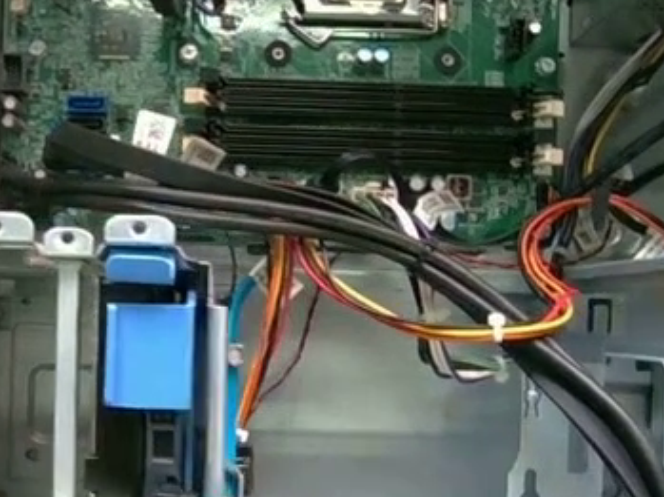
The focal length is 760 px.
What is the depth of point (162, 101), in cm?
32.8
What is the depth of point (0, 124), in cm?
32.7
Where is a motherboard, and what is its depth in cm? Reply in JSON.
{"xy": [301, 10], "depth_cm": 32.5}
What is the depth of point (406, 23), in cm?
32.6
